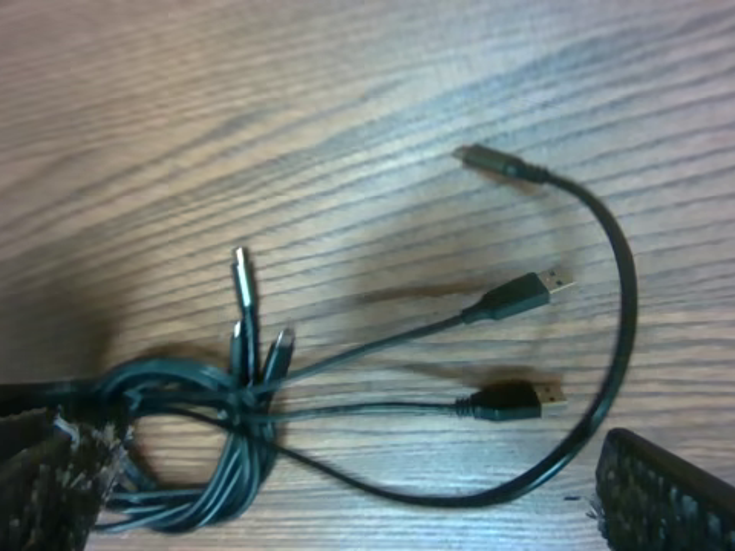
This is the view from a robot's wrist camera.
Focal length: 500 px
[request] Tell me the distance from the camera to the surface at (385, 355). In centimetres, please. A rough figure will do. Answer in JSON.
[reply] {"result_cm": 24}
[request] What's the camera's distance to the surface at (340, 456)? In centimetres, please. A rough figure will do. Answer in JSON.
[reply] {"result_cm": 25}
[request] For the surface at (525, 316) and the surface at (66, 273), which is farther from the camera? Answer in JSON.
[reply] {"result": "surface at (66, 273)"}
[request] What depth would a depth sensor at the camera report for the surface at (328, 236)? In centimetres, please. A rough figure will do. Answer in JSON.
[reply] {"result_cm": 24}
[request] Find the depth of the surface at (492, 196). In centimetres, please. A rough figure will do. Answer in JSON.
[reply] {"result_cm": 22}
[request] Taking depth into account, what's the distance between the surface at (328, 236) and the surface at (565, 46)? In centimetres, please. A rough figure will do. Answer in JSON.
[reply] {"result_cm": 13}
